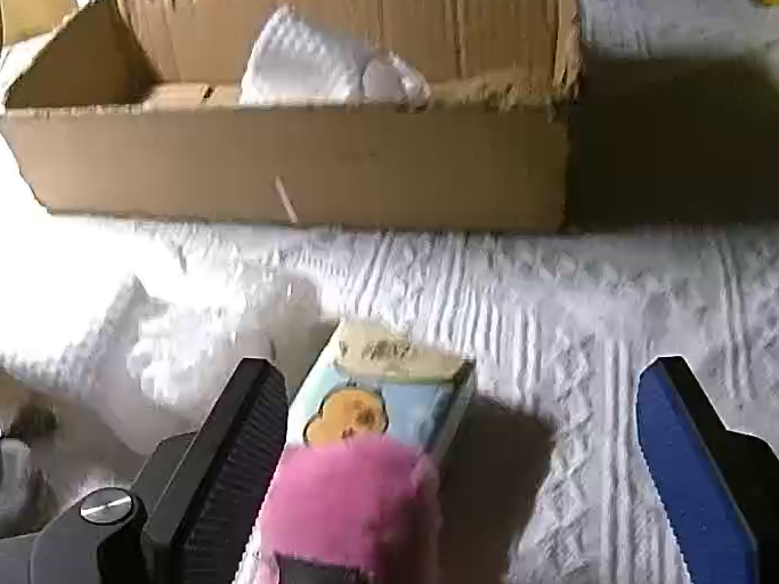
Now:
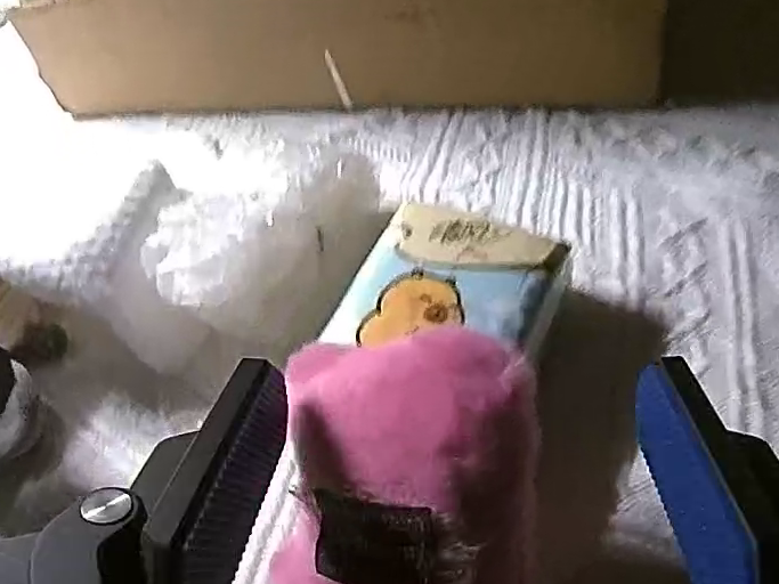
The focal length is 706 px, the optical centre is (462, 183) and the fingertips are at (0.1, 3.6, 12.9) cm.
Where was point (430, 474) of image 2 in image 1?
[359, 544]
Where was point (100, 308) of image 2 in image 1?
[91, 402]
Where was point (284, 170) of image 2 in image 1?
[243, 290]
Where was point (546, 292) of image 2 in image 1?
[453, 403]
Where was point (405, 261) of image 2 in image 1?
[342, 374]
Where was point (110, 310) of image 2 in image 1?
[99, 404]
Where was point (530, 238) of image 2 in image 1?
[443, 357]
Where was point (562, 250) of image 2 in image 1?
[468, 367]
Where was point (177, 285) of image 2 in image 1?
[157, 387]
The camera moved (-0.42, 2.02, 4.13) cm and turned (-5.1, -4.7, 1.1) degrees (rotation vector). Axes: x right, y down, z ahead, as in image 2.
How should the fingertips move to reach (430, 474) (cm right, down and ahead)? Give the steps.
Same point in image 1: (359, 544)
Lens distortion: too large to triangulate
Estimated depth ≈ 10.0 cm
Right of the camera ≈ -0.5 cm
Down from the camera ≈ 4.4 cm
Offset = (right, down, depth) - fingertips = (-0.5, 4.4, 10.0) - (0.1, 3.6, 12.9) = (-0.6, 0.8, -2.9) cm
Between the fingers? maybe
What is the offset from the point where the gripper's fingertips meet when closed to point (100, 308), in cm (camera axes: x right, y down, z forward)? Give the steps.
Same point in image 1: (91, 402)
Lens distortion: too large to triangulate
Estimated depth ≈ 16.6 cm
Right of the camera ≈ -9.5 cm
Down from the camera ≈ 3.3 cm
Offset = (right, down, depth) - fingertips = (-9.5, 3.3, 16.6) - (0.1, 3.6, 12.9) = (-9.6, -0.3, 3.7) cm
Between the fingers? no
